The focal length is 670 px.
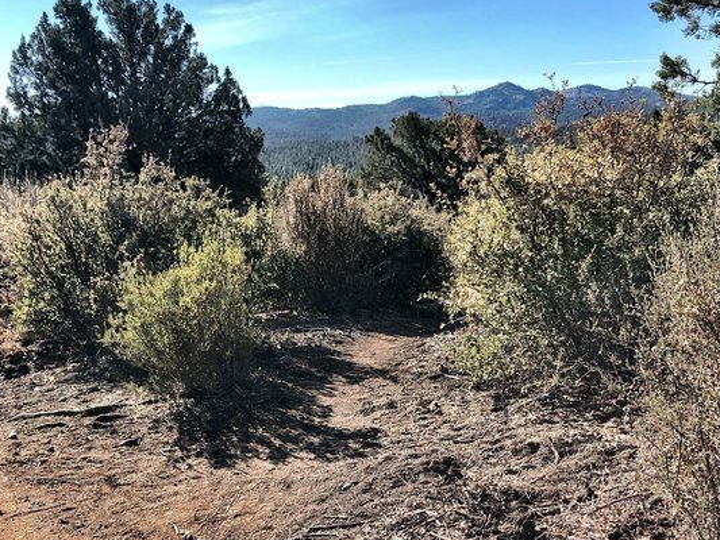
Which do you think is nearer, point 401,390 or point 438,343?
point 401,390

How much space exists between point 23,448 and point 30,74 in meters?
24.8

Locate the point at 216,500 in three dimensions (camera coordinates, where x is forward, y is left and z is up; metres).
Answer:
(4.13, 0.89, -1.45)

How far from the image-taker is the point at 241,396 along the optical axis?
599 centimetres

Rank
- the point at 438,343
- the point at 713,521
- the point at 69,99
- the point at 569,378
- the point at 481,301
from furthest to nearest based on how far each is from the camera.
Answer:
the point at 69,99
the point at 438,343
the point at 481,301
the point at 569,378
the point at 713,521

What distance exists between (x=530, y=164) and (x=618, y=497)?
3.45 meters

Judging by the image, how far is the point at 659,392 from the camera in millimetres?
2477

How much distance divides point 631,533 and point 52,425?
4615 mm

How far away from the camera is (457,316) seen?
34.0ft

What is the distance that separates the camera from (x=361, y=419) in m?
5.44

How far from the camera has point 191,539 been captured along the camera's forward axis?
3703mm

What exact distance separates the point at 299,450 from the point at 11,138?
84.8ft

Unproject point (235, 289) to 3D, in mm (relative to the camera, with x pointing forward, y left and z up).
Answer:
(6249, 1143, -190)

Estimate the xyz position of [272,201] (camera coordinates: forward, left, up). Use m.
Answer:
(11.58, 1.48, 1.15)

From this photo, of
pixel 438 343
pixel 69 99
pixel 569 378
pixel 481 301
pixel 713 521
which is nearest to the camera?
pixel 713 521

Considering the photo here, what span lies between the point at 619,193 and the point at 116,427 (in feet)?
15.0

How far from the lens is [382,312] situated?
35.8 ft

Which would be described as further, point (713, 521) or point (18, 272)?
point (18, 272)

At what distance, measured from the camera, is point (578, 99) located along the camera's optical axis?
6.11 m

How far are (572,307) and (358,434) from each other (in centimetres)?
192

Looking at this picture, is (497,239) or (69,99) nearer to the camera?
(497,239)

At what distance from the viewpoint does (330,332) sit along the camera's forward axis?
28.8 ft

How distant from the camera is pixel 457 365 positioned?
19.8ft
